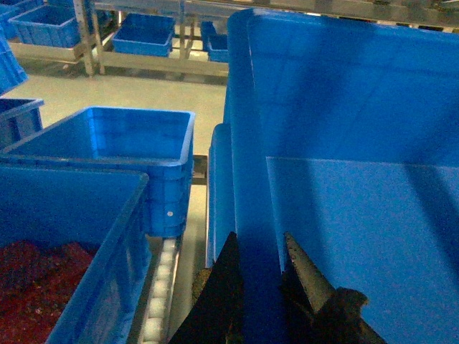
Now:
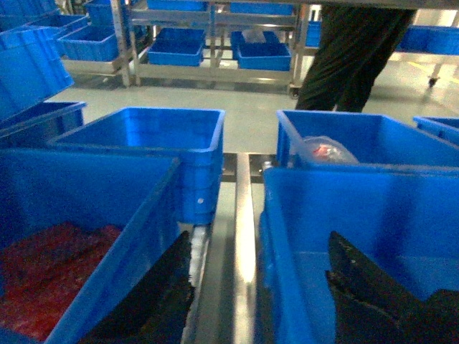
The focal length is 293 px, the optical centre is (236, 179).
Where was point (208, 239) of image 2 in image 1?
[178, 252]
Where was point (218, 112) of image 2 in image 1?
[188, 115]
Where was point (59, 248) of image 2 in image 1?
[14, 273]
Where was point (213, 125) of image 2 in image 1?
[183, 129]
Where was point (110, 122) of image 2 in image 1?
[71, 124]
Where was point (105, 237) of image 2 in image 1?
[68, 258]
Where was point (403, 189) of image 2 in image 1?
hidden
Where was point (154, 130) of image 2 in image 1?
[120, 131]
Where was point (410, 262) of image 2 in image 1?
hidden
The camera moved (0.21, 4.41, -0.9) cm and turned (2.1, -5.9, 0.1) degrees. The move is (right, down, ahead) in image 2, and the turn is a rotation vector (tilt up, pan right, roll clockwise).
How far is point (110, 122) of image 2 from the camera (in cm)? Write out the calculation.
Match in image 1: (71, 124)
Lens distortion: small
Corrected for the turn = (71, 124) rotated by (-2.1, 5.9, -0.1) degrees = (109, 138)
Shift in y = 138 − 122 = 16 px
Pixels from centre = 138 − 179 = -41 px
Depth = (focal length × move down − pixels from centre × move ahead) / shift = (293 × 4.41 − (-41) × (-0.9)) / 16 = (1292.13 − 36.9) / 16 = 1255.23 / 16 = 78.5 cm
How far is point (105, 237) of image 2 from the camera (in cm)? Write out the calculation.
Match in image 1: (68, 258)
Lens distortion: small
Corrected for the turn = (68, 258) rotated by (-2.1, 5.9, -0.1) degrees = (105, 266)
Shift in y = 266 − 237 = 29 px
Pixels from centre = 266 − 179 = 87 px
Depth = (focal length × move down − pixels from centre × move ahead) / shift = (293 × 4.41 − 87 × (-0.9)) / 29 = (1292.13 − (-78.3)) / 29 = 1370.43 / 29 = 47.3 cm
